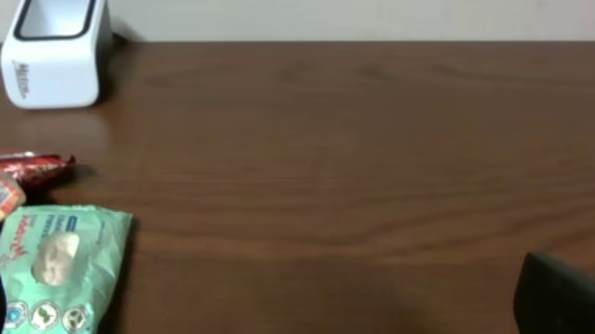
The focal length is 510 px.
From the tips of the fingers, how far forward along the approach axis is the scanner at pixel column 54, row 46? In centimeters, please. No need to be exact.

37 cm

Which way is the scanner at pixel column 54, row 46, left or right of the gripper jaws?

left

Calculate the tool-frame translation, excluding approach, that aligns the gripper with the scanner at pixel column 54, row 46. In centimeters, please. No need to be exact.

18 cm to the left, then 6 cm down

